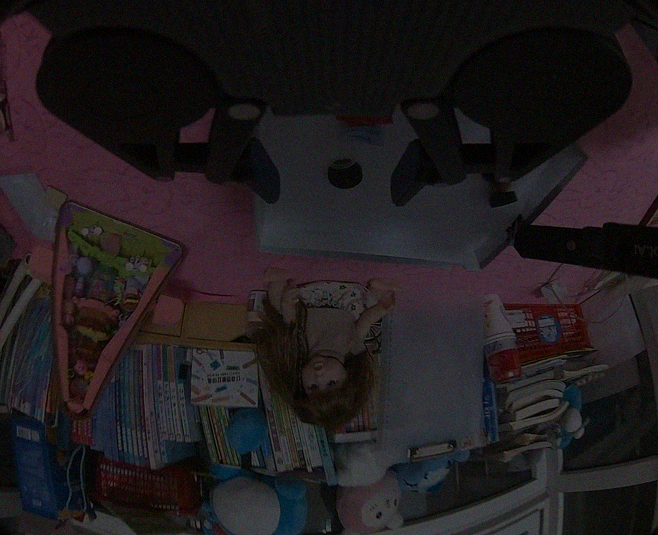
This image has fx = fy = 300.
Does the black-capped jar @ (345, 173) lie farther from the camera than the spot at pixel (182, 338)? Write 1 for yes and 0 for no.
0
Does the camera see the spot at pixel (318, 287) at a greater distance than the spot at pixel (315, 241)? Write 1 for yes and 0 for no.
1
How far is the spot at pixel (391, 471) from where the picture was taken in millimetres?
554 mm
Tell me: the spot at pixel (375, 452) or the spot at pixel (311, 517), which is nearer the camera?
the spot at pixel (375, 452)
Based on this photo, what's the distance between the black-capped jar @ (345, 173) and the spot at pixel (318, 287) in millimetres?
227 mm
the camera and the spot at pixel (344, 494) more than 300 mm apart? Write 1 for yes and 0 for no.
1
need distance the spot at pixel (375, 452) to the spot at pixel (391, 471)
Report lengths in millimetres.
162 mm
